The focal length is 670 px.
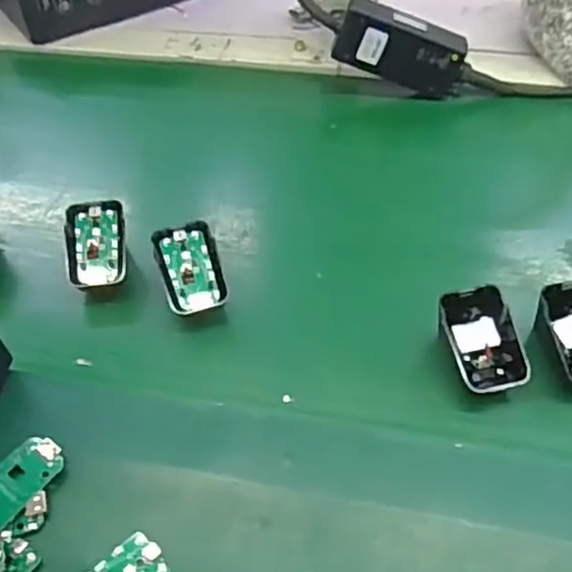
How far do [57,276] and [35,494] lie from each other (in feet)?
0.648

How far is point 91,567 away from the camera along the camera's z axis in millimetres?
352

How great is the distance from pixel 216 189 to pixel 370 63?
25.9 centimetres

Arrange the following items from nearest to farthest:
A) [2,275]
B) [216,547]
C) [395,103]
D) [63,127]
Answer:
1. [216,547]
2. [2,275]
3. [395,103]
4. [63,127]

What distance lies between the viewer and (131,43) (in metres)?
0.754

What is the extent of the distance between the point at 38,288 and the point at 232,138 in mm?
355

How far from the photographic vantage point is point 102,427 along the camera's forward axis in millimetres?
408

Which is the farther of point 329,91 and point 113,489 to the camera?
point 329,91

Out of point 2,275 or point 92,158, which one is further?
point 92,158

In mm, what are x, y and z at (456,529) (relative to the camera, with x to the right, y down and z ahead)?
(96, 137, 362)

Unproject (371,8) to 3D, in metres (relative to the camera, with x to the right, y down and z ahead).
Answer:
(0.074, -0.241, 0.622)

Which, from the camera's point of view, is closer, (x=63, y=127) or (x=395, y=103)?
(x=395, y=103)

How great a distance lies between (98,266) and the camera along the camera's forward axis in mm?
495

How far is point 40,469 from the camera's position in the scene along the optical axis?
0.383 metres

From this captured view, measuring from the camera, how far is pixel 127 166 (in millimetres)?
862

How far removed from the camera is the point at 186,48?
73.7 centimetres

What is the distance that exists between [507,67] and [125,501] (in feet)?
1.837

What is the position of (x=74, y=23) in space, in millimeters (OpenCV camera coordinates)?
(-228, -278, 749)

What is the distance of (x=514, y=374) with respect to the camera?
423mm

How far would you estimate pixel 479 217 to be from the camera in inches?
29.58

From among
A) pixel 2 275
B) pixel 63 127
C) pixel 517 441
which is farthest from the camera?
pixel 63 127

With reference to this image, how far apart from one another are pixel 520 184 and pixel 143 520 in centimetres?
54.9

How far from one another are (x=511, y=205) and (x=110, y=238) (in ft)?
1.465
